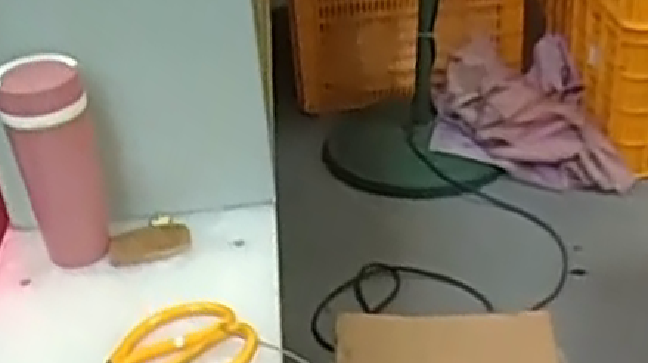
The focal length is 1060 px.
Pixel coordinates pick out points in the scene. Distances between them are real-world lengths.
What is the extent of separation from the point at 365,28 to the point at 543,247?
82.4 centimetres

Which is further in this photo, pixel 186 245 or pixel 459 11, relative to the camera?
pixel 459 11

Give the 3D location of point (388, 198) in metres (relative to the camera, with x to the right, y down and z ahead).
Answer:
(0.153, 0.040, 2.482)

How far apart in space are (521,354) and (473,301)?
724 mm

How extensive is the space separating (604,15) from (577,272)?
0.695m

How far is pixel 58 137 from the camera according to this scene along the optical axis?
0.825 metres

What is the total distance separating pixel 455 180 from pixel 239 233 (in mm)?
1603

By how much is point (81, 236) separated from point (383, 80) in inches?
79.72

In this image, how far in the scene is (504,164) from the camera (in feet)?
8.275

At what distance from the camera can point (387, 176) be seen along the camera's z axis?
8.257ft

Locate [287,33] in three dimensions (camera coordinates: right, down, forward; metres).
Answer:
(-0.093, -0.376, 2.708)

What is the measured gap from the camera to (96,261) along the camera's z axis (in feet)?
2.953

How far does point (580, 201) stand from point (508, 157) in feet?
0.683

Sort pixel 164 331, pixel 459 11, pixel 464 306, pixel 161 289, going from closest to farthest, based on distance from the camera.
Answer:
1. pixel 164 331
2. pixel 161 289
3. pixel 464 306
4. pixel 459 11

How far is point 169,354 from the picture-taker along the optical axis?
0.766m

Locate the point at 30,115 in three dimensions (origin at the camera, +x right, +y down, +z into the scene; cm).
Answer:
(-22.5, -5.0, 81.8)

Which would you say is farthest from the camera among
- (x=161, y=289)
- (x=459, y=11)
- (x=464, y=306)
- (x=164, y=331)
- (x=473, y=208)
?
(x=459, y=11)

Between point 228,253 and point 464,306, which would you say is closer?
point 228,253

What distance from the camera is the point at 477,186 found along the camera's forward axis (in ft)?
8.057

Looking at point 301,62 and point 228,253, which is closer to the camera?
point 228,253

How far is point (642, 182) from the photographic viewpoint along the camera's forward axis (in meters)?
2.491

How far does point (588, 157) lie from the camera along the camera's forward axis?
2.491m

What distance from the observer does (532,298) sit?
2.282 meters
